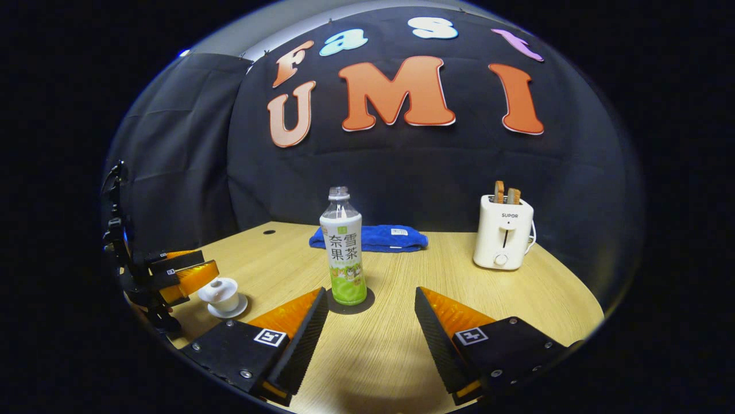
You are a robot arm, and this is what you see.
<question>depth from camera for the spot at pixel 344,121</question>
<answer>18.7 in</answer>
<question>Say the depth of the folded blue cloth at 373,237.</question>
<answer>18.1 in</answer>
<question>What's farther from the viewpoint: the wooden table at 402,345 or the dark round coaster at 367,301?</question>
<answer>the dark round coaster</answer>
<question>Can you tell if the spot at pixel 417,345 is closer to the camera than the white toaster at 503,232? Yes or no?</question>
<answer>yes</answer>
<question>Distance of the spot at pixel 234,167 from the lens?</question>
<answer>27.3 in</answer>
<question>So how far away from us is the spot at pixel 219,185 in this picture?</question>
<answer>25.9 in</answer>
<question>The spot at pixel 290,288 is how far from the camera?</question>
<answer>11.2 in</answer>
<question>How much distance separates the camera from the spot at pixel 393,75?</question>
<answer>14.9 in</answer>
